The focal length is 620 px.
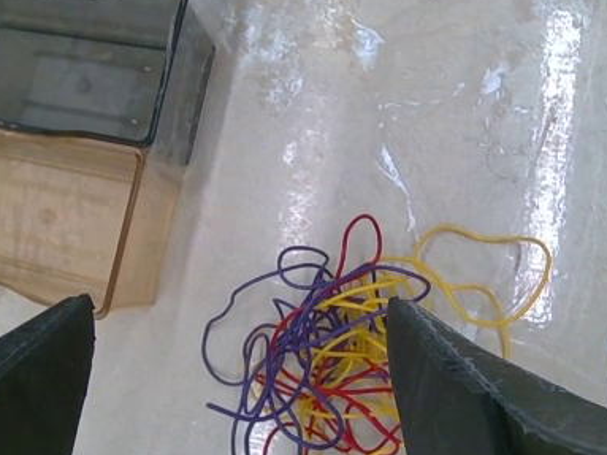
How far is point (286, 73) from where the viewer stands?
0.341 meters

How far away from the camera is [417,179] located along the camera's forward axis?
32.5 centimetres

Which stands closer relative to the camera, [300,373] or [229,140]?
[300,373]

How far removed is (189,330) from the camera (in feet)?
1.095

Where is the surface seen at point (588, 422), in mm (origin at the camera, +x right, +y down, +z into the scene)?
(35, 24, 79)

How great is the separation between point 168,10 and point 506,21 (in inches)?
6.91

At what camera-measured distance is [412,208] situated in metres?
0.324

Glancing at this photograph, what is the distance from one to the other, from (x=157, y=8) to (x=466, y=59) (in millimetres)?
163

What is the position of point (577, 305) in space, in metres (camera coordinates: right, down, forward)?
(0.133, 0.038, 0.307)

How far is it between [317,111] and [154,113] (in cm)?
9.5

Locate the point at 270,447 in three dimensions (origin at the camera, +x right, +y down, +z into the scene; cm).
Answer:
(-1.8, 11.4, 32.1)

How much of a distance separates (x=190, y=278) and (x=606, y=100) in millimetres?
234

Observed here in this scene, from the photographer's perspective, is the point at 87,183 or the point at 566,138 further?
the point at 87,183

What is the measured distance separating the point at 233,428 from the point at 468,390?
0.827 feet

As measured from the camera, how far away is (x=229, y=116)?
1.126 feet

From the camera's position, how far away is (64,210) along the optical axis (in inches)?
13.81

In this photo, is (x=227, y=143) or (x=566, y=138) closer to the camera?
(x=566, y=138)

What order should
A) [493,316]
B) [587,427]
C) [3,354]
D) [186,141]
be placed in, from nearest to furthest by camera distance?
[587,427]
[3,354]
[493,316]
[186,141]

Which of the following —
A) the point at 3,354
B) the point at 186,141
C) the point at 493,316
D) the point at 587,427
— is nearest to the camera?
the point at 587,427

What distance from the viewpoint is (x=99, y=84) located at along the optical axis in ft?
1.167

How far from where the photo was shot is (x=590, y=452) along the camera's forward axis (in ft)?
0.209

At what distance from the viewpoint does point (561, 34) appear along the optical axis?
322 millimetres
